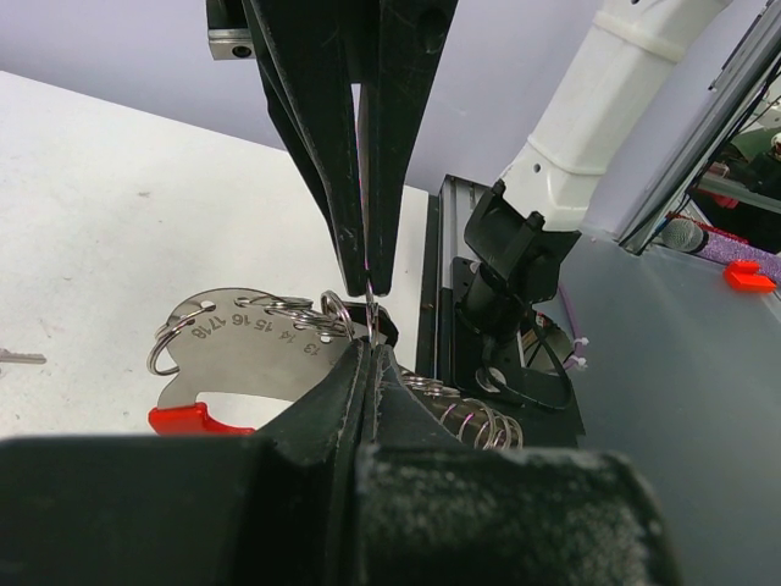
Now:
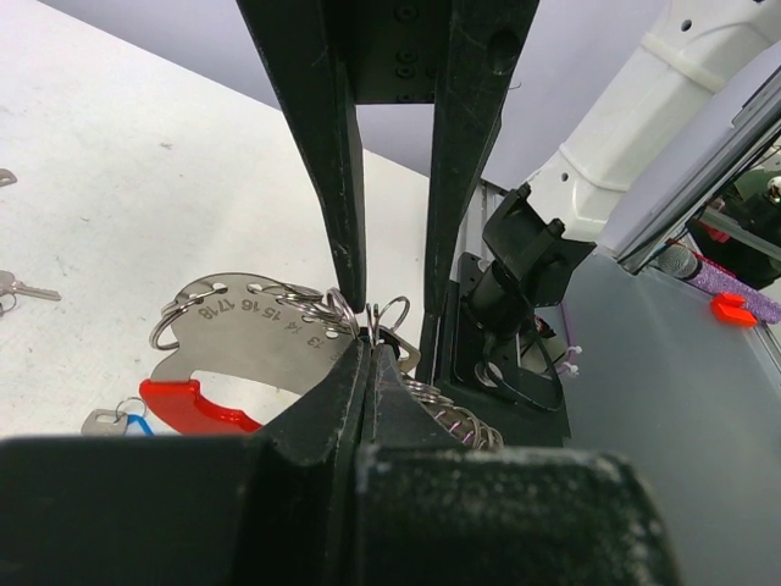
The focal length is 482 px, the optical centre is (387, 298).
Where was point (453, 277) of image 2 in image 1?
[446, 284]
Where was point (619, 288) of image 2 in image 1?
[623, 271]
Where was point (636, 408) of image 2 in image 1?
[653, 394]
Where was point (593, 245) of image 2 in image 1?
[578, 234]
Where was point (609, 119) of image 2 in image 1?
[570, 103]
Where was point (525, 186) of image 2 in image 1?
[499, 182]
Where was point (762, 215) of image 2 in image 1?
[769, 174]
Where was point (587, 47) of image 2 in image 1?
[552, 33]
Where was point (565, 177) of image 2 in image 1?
[538, 168]
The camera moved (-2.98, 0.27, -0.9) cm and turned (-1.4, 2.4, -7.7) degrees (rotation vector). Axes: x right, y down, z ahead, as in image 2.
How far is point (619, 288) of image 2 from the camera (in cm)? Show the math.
Match in image 1: (623, 271)
Lens distortion: small
Corrected for the turn = (623, 271) rotated by (1.4, -2.4, 7.7) degrees = (601, 290)
Shift in x = 601 − 619 = -18 px
Pixels from centre = 601 − 387 = 214 px
Depth = (focal length × move right − pixels from centre × move ahead) / shift = (482 × (-2.98) − 214 × (-0.9)) / (-18) = (-1436.36 − (-192.6)) / (-18) = -1243.76 / (-18) = 69.1 cm
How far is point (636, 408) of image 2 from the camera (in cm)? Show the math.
Match in image 1: (653, 394)
Lens distortion: small
Corrected for the turn = (653, 394) rotated by (1.4, -2.4, 7.7) degrees = (612, 412)
Shift in x = 612 − 636 = -24 px
Pixels from centre = 612 − 387 = 225 px
Depth = (focal length × move right − pixels from centre × move ahead) / shift = (482 × (-2.98) − 225 × (-0.9)) / (-24) = (-1436.36 − (-202.5)) / (-24) = -1233.86 / (-24) = 51.4 cm
